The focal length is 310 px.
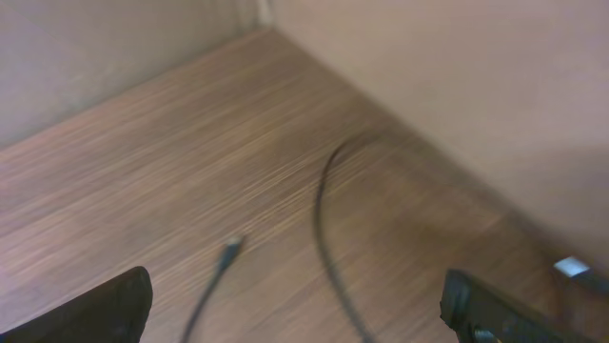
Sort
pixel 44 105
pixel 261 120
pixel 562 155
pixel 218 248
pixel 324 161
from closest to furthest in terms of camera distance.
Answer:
1. pixel 562 155
2. pixel 218 248
3. pixel 324 161
4. pixel 261 120
5. pixel 44 105

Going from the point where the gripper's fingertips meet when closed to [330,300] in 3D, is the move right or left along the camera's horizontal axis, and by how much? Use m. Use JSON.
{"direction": "right", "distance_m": 0.021}

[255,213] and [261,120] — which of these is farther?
[261,120]

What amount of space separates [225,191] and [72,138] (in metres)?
0.206

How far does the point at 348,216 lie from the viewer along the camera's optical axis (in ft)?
0.849

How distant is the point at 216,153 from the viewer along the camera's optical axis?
1.021 ft

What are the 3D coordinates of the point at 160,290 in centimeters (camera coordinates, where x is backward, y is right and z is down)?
(-23.8, -11.0, 9.3)

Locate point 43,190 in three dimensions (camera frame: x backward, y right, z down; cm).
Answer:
(-30.6, -25.9, 1.9)

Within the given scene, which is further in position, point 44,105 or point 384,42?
point 44,105

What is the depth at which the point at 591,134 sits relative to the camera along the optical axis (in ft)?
0.565

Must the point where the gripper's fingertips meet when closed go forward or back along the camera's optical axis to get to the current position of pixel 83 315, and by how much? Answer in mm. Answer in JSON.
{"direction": "back", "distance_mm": 29}

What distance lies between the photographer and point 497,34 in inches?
7.34

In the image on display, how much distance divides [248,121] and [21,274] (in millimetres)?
239

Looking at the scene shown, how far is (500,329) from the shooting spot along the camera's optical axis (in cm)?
7.1

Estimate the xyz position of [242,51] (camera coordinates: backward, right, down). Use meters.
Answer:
(-0.407, -0.078, -0.157)

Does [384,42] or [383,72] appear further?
[383,72]

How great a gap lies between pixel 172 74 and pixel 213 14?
98mm

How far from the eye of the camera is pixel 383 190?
0.270m

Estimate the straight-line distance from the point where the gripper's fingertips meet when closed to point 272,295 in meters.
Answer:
0.147

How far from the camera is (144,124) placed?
34.6 cm

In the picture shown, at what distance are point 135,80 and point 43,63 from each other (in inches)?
3.73

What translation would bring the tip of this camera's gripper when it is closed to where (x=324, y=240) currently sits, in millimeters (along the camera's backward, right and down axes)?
(-154, 18, 21)

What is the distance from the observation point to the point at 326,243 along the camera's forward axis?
0.247 metres

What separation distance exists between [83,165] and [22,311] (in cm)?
14.1

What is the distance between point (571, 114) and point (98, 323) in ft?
0.779

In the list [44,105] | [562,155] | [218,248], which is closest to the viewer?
[562,155]

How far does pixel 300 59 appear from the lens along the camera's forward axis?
386 millimetres
